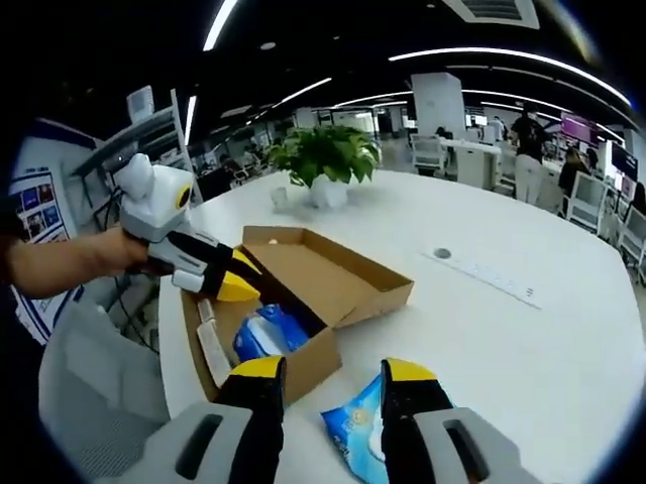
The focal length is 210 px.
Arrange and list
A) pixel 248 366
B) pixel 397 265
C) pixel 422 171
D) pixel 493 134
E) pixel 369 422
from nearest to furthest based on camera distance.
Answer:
pixel 248 366 → pixel 369 422 → pixel 397 265 → pixel 422 171 → pixel 493 134

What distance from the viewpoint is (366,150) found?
61.3cm

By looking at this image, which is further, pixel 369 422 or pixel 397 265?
pixel 397 265

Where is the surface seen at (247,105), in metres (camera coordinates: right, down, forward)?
(-2.293, -4.171, 4.329)

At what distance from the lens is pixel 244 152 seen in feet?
16.81

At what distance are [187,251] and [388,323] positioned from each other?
29.1 cm

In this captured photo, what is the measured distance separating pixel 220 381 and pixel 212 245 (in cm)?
16.0

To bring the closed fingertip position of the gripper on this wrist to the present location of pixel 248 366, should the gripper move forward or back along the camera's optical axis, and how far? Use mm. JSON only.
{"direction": "back", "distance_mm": 40}

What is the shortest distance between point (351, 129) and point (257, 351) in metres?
0.65

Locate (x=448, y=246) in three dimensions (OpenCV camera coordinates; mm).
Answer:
(265, -29, 438)

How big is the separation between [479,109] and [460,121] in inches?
46.35

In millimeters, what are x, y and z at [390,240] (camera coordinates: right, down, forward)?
(138, -45, 500)

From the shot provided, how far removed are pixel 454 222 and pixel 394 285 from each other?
34.7 centimetres

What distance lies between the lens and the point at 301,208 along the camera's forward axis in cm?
78.7

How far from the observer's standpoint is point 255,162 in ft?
16.55

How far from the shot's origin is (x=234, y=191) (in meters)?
1.45

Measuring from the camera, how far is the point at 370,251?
473 millimetres

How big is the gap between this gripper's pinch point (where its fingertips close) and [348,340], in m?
0.18

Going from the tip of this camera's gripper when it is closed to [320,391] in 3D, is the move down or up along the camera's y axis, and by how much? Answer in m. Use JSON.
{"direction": "down", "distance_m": 0.112}

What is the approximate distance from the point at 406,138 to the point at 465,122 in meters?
1.74

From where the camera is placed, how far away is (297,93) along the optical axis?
441.3 cm

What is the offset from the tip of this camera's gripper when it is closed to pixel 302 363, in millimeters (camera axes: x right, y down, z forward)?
(-43, 52, 73)

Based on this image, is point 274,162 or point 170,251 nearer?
point 170,251

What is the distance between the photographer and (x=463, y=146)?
7.198ft

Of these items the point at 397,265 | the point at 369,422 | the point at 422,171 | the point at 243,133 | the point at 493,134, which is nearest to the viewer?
the point at 369,422

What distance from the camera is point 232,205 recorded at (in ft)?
3.56

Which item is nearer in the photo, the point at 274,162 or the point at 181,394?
the point at 181,394
